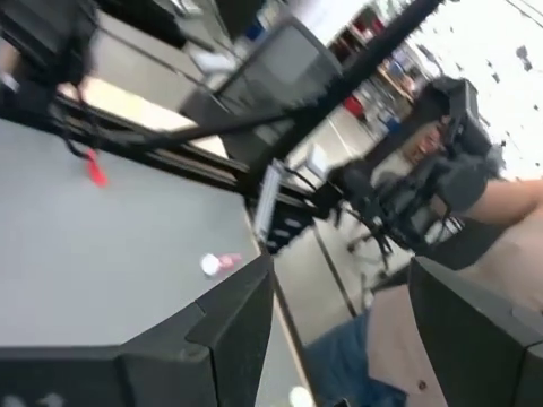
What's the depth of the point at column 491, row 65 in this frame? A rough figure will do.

~150 in.

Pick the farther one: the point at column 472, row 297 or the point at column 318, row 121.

The point at column 318, row 121.

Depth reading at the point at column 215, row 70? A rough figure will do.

~62 in.

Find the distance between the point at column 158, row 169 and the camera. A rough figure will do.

~24 in.

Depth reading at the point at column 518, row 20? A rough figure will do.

~138 in.

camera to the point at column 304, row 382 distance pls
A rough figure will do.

~20 in.

